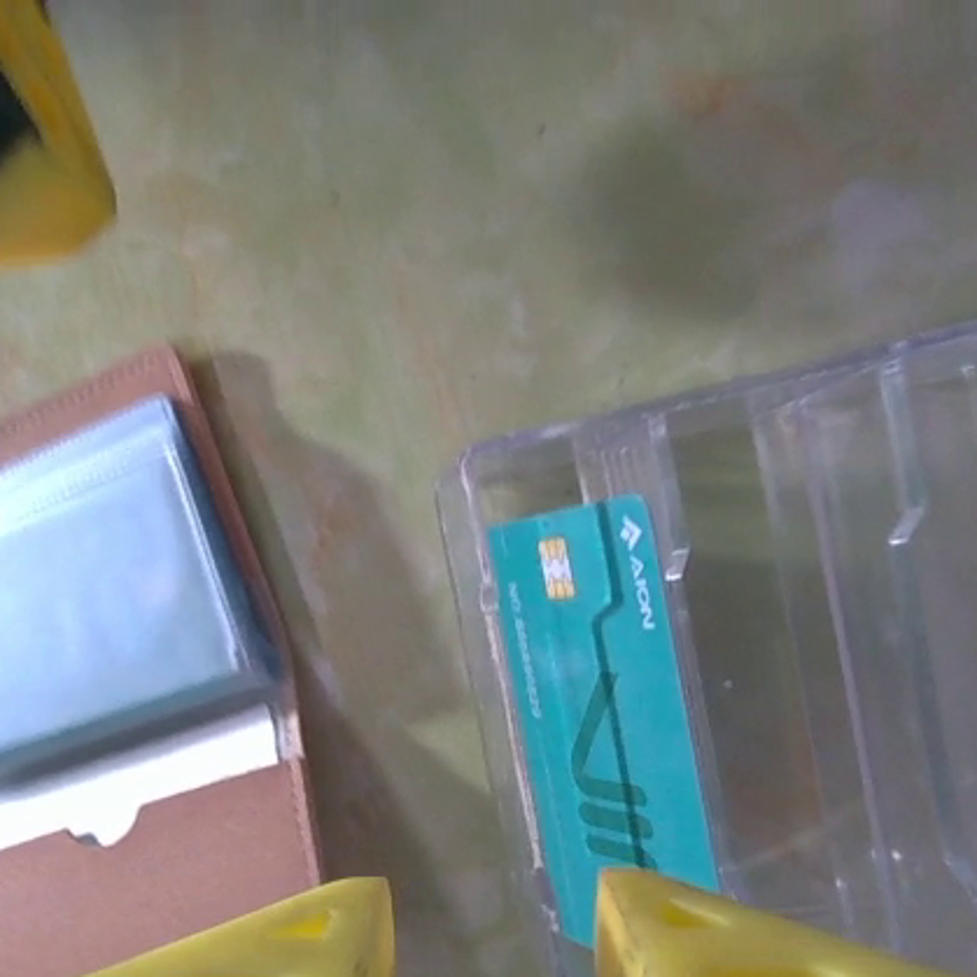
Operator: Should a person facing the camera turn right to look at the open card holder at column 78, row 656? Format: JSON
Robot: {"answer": "yes"}
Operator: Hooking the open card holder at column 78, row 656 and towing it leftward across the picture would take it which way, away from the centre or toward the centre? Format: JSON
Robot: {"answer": "away from the centre"}
